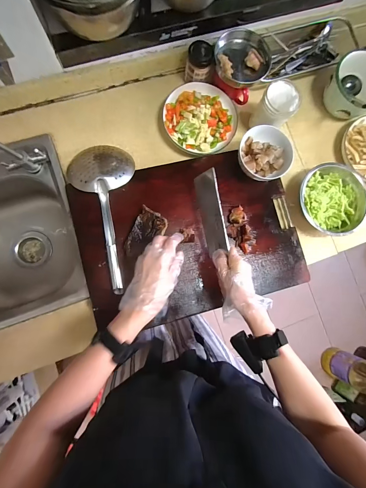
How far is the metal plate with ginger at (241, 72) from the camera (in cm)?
57.0
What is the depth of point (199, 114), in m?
0.575
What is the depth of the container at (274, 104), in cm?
57.8
